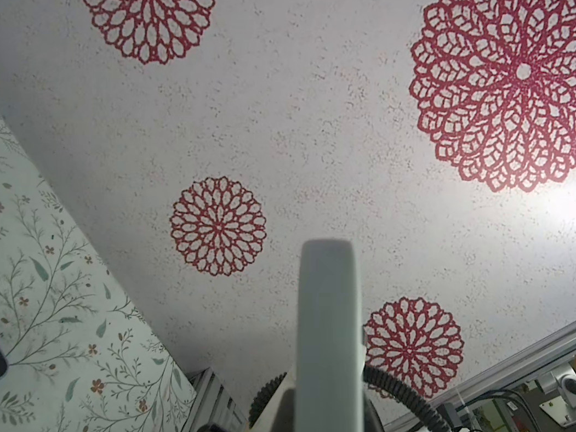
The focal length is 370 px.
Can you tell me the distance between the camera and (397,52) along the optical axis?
1.930 feet

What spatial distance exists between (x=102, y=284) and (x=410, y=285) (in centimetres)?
51.6

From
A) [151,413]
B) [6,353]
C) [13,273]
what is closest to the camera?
[6,353]

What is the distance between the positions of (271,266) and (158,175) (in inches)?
9.70

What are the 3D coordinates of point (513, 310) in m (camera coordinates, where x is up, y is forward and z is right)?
(-0.172, 0.677, 0.438)

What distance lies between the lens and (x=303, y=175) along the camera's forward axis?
0.647m

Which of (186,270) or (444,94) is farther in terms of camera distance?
(186,270)

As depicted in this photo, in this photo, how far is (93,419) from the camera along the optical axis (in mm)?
483

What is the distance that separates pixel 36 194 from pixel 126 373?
10.86 inches

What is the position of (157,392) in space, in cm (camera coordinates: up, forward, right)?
(-24.6, 59.2, -19.1)

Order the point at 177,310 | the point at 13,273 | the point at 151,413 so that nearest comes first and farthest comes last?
the point at 13,273 → the point at 151,413 → the point at 177,310

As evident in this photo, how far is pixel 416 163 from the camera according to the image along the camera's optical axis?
2.073 feet

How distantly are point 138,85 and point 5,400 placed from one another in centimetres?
43.9

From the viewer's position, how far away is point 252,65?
2.005 ft

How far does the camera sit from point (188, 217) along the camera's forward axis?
2.221 ft

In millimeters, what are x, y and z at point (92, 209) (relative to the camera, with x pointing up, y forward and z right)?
(13, 688, -335)

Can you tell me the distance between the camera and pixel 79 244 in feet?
1.989

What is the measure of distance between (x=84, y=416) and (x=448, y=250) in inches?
23.19

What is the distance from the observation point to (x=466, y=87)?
1.950 feet

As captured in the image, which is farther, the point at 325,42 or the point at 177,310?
the point at 177,310

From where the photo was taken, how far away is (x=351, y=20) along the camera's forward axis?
581mm

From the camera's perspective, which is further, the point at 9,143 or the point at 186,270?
the point at 186,270

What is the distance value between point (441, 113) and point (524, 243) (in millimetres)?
283
